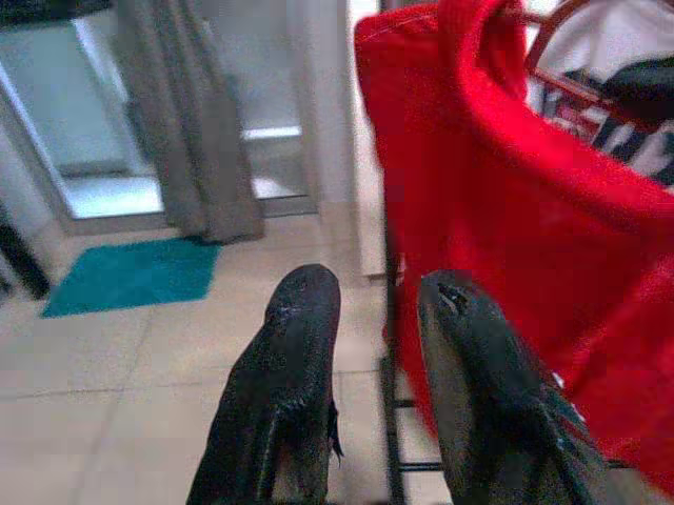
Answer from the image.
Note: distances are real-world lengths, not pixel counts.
Estimate the distance that separates the spot at pixel column 498, row 408 and the spot at pixel column 130, row 40.

Around 1225 millimeters.

i need the depth for the spot at pixel column 498, row 408

Around 61 millimeters.

Camera-to-spot at pixel column 130, row 40 range?

Around 1029 millimeters.

